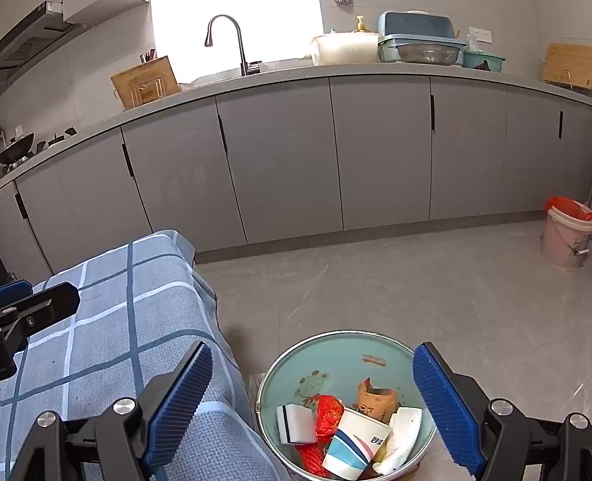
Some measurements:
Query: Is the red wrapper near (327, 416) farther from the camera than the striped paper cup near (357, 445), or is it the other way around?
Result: red wrapper
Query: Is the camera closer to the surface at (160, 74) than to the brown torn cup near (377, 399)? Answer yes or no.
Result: no
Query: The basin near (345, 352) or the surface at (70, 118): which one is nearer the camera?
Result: basin near (345, 352)
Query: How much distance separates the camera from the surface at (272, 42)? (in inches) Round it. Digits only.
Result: 54
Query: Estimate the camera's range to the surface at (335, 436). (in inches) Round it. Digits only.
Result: 13
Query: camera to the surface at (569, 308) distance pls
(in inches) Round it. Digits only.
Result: 30
